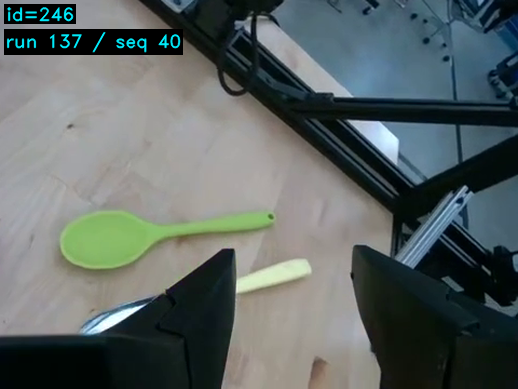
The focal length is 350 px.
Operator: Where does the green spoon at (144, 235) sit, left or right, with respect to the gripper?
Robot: left
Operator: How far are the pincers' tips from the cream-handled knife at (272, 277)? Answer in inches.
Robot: 8.8
